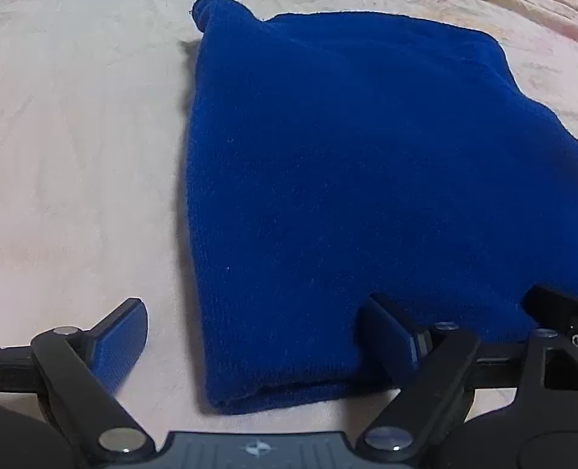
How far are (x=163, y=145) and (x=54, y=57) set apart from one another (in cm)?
16.4

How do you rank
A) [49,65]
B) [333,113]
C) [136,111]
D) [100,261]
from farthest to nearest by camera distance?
1. [49,65]
2. [136,111]
3. [333,113]
4. [100,261]

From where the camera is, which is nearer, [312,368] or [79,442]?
[79,442]

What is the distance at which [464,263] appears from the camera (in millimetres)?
161

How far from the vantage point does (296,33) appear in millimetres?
291

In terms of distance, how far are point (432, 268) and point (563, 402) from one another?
9.5 centimetres

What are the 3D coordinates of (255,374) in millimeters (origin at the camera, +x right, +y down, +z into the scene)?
(-9, 40, 126)

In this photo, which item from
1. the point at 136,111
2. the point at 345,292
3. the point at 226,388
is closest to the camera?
the point at 226,388

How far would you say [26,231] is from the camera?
7.03 inches

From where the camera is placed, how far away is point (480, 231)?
0.17m

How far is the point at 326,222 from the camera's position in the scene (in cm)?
16.6

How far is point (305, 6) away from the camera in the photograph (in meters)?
0.41

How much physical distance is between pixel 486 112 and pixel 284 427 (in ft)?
0.63

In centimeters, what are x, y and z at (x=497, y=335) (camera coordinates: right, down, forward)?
(7.0, 3.5, 13.9)

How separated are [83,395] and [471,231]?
14.9 centimetres

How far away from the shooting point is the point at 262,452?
0.06 metres

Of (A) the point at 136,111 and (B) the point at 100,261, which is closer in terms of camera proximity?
(B) the point at 100,261

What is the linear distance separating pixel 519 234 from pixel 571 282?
3.1 centimetres

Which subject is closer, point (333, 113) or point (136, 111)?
point (333, 113)

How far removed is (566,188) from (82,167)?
24.3 centimetres

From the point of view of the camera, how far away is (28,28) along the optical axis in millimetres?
348

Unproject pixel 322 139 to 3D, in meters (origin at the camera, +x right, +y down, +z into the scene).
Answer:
(0.014, -0.040, 0.190)

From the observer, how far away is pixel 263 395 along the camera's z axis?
0.441ft
